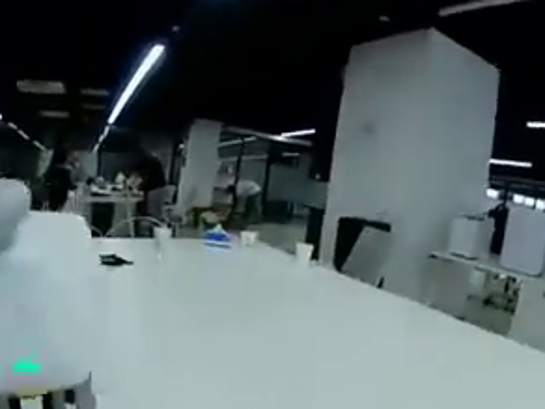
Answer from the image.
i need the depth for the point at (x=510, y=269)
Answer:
about 2.134 metres
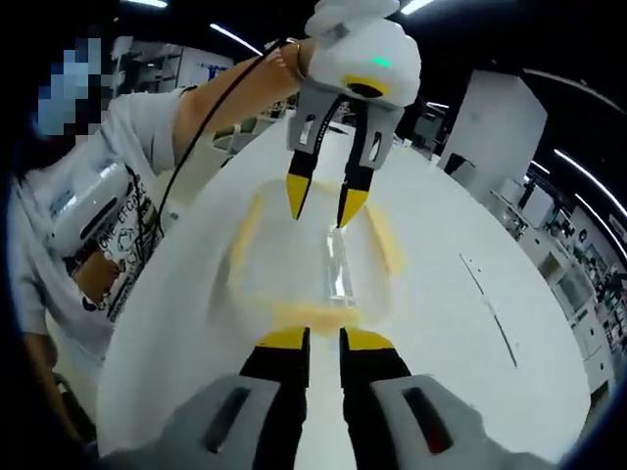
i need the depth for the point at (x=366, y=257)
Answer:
about 0.322 metres
